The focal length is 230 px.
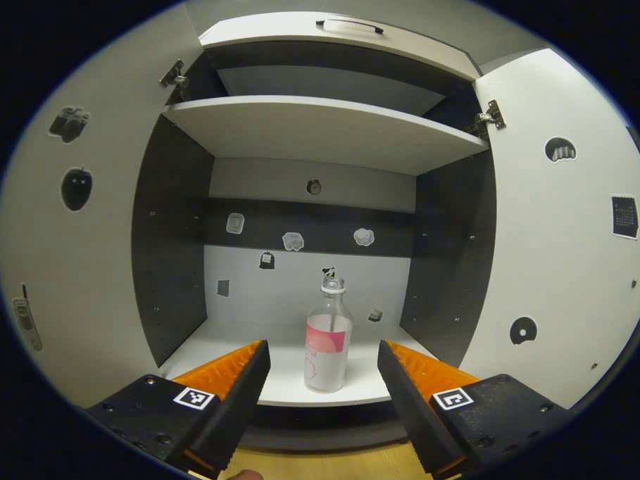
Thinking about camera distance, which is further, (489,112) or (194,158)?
(194,158)

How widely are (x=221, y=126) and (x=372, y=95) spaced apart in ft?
1.059

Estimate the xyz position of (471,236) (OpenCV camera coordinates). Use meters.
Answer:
(0.235, -0.008, 0.294)

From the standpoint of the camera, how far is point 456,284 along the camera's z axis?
0.317 metres

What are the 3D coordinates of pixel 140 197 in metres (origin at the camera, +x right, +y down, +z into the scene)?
(-0.224, -0.062, 0.211)

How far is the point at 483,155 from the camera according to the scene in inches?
10.33

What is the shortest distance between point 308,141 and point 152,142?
25.0 cm

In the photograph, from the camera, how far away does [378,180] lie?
483mm

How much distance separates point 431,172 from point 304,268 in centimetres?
36.4

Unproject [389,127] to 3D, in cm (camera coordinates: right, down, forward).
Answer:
(9.6, -18.0, 26.9)

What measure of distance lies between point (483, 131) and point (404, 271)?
1.242ft

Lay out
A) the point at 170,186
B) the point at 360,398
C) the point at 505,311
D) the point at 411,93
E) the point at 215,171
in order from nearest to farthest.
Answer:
the point at 505,311 → the point at 360,398 → the point at 170,186 → the point at 411,93 → the point at 215,171

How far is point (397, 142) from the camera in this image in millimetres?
318

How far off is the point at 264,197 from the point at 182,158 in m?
0.199

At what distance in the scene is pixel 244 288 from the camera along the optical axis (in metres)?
0.463

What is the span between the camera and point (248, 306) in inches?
18.31

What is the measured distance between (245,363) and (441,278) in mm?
369

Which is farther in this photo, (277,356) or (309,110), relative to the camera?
(277,356)

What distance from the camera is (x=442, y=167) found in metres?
0.383

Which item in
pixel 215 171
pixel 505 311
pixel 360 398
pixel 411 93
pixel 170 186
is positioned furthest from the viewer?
pixel 215 171

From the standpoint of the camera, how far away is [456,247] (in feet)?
1.090

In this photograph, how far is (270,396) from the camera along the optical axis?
0.228m

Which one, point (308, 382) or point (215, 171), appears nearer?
point (308, 382)
